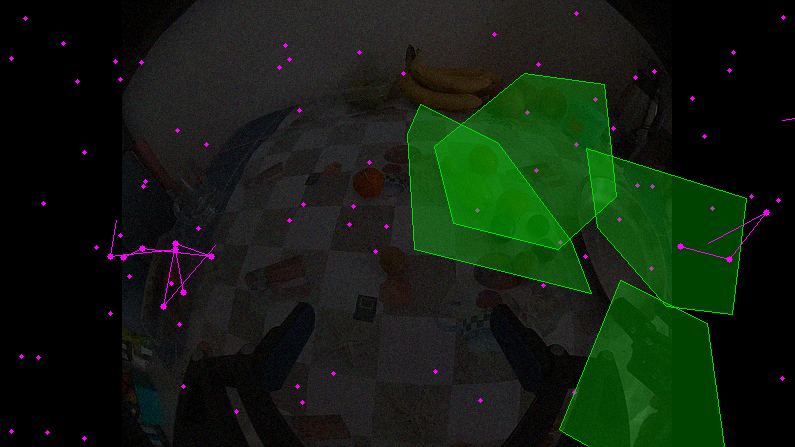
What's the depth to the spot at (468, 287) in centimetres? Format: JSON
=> {"estimate_cm": 19}
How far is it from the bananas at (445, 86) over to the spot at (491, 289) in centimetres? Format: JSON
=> {"estimate_cm": 35}
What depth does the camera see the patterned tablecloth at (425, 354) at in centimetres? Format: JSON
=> {"estimate_cm": 16}
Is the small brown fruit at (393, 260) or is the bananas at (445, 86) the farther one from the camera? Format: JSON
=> {"estimate": "bananas"}
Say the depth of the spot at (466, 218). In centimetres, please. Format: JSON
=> {"estimate_cm": 23}
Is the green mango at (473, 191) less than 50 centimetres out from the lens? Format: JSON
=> {"estimate": true}
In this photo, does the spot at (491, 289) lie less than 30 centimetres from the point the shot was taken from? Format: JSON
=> {"estimate": true}
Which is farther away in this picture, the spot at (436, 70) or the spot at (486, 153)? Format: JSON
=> {"estimate": "spot at (436, 70)"}
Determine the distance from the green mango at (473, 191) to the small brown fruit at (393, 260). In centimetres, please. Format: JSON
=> {"estimate_cm": 11}
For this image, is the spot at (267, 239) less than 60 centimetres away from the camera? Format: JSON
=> {"estimate": true}
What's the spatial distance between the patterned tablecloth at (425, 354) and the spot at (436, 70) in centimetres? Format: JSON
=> {"estimate_cm": 47}
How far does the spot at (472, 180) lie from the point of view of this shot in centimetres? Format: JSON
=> {"estimate_cm": 21}
